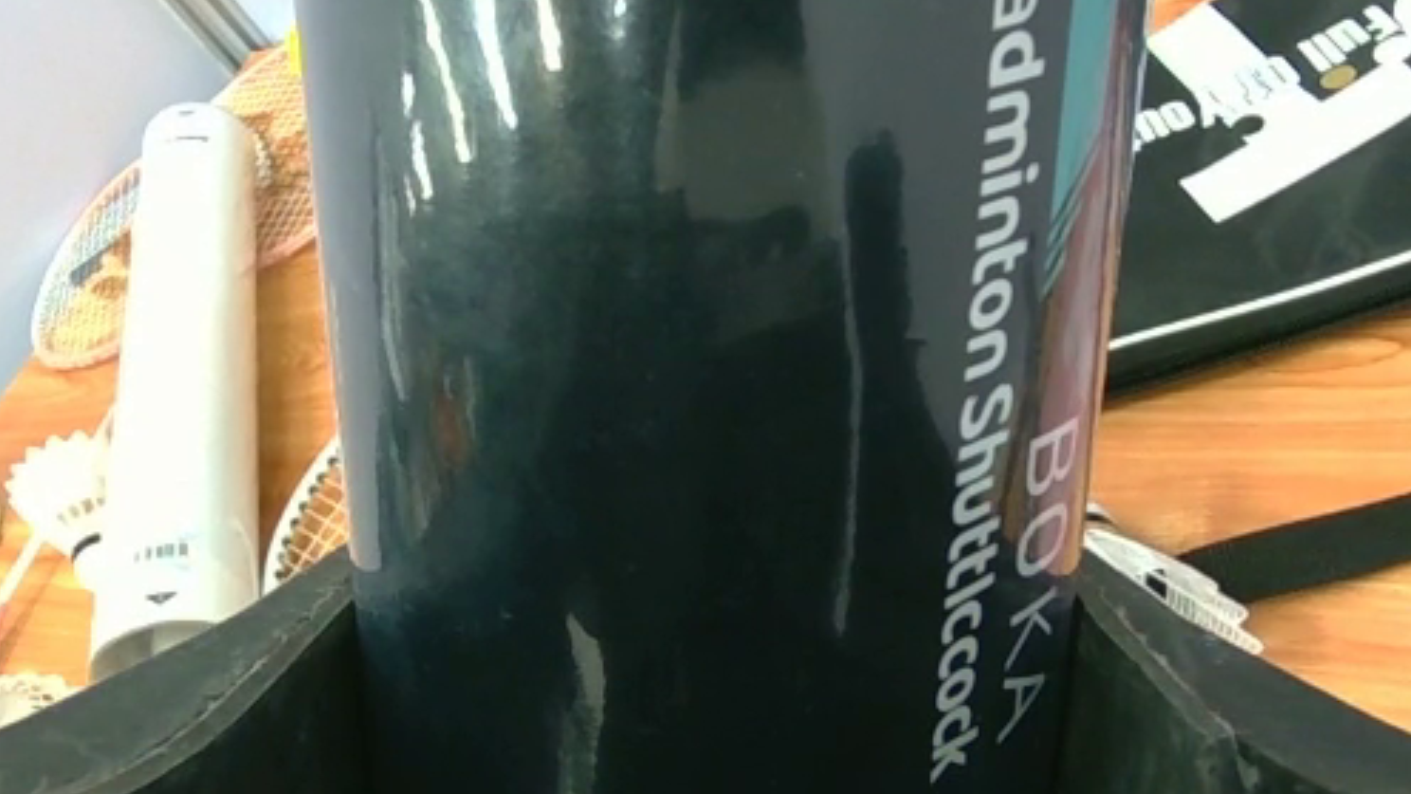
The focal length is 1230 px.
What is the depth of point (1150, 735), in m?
0.09
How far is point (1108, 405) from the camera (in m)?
0.41
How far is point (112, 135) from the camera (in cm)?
92.9
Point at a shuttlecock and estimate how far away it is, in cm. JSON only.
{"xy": [55, 476], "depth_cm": 60.5}
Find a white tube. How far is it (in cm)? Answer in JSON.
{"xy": [183, 579], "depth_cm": 49.2}
